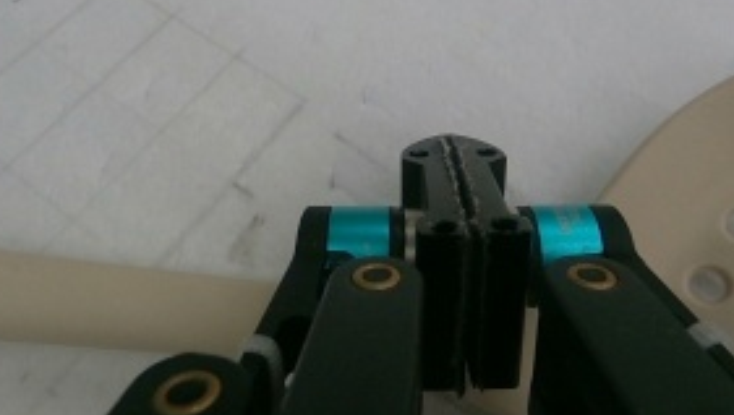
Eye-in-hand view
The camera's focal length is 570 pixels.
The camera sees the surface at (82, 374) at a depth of 103 mm.
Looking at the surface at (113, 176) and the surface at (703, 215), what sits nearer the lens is the surface at (703, 215).
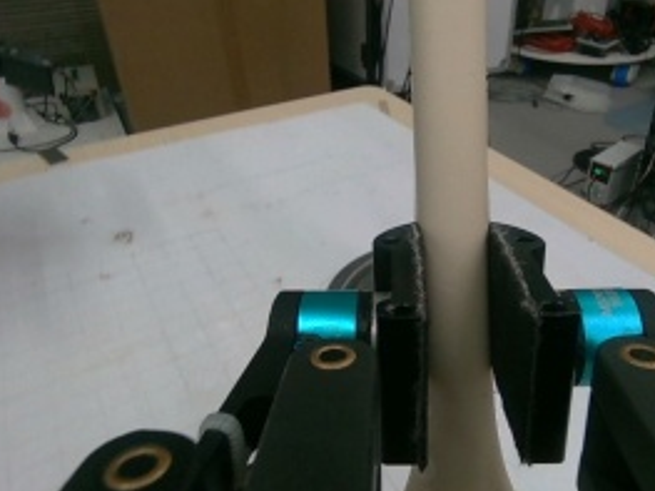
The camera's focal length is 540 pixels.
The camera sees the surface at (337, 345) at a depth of 70 mm.
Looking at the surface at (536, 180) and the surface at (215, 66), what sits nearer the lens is the surface at (536, 180).
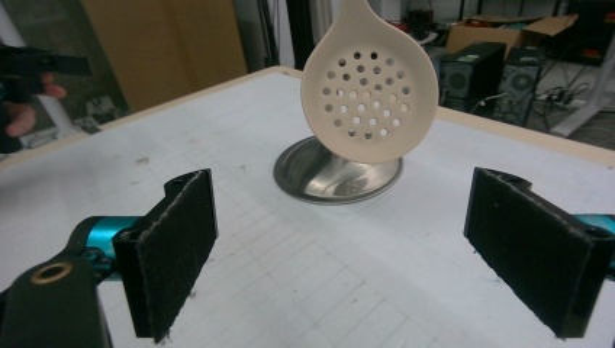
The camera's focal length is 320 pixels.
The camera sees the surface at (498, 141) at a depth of 362 mm.
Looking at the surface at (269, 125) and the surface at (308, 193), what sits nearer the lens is the surface at (308, 193).
